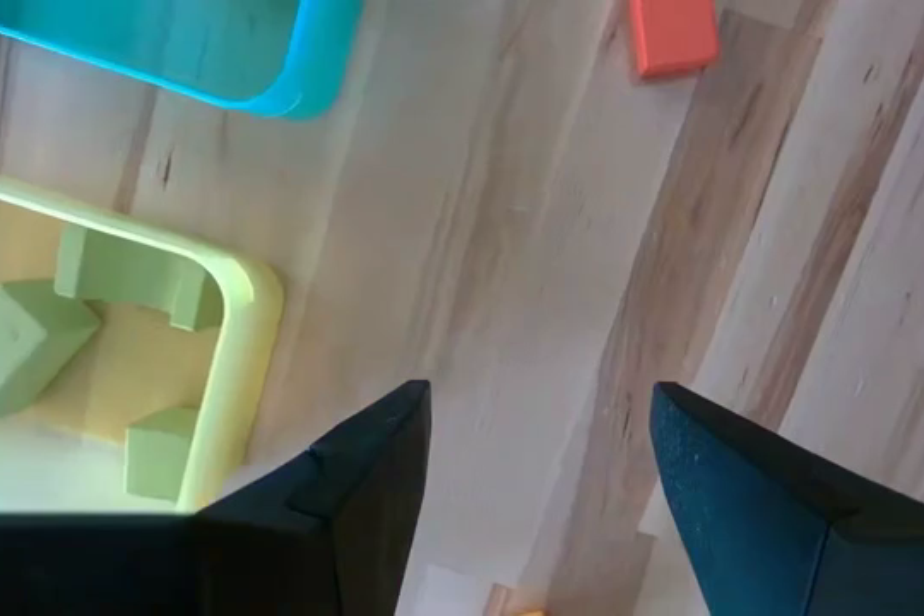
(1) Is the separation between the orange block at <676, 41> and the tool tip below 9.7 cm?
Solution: No.
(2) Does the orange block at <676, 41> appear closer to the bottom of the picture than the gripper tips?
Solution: No.
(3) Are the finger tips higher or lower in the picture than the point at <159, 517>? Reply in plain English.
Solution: In the picture, the finger tips appear higher than the point at <159, 517>.
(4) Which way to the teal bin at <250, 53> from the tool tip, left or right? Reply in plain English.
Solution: Relative to the end effector, the teal bin at <250, 53> falls on the left.
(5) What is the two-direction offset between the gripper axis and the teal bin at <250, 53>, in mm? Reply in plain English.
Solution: To line the gripper up with the teal bin at <250, 53> in its own frame, it should move 118 mm to the left and 79 mm up.
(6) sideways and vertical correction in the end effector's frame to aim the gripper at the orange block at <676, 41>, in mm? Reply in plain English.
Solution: In the gripper's frame, pointing the fingers straight at the orange block at <676, 41> calls for a shift of 58 mm to the right and 81 mm up.
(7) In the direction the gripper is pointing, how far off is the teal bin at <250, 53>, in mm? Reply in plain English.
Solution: To be level with the teal bin at <250, 53>, the gripper must still advance 163 mm.
